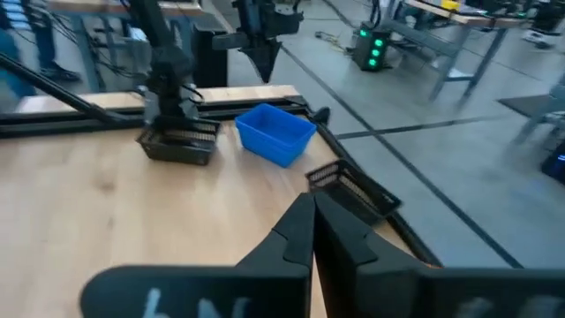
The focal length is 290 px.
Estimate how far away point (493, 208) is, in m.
1.94
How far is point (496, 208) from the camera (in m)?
1.94
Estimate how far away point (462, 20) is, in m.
2.90
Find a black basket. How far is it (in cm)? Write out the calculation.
Pixel: (354, 190)
Edges: (317, 168), (392, 213)
Span in the image = sqrt((392 - 317)^2 + (213 - 168)^2) = 87 px
Real span ≈ 16.5 cm
Depth = focal length * real span / span in the image = 290 * 16.5 / 87 = 55.0 cm
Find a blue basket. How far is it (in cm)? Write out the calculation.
Pixel: (287, 132)
Edges: (240, 115), (304, 148)
Span in the image = sqrt((304 - 240)^2 + (148 - 115)^2) = 72 px
Real span ≈ 16.4 cm
Depth = focal length * real span / span in the image = 290 * 16.4 / 72 = 66.1 cm
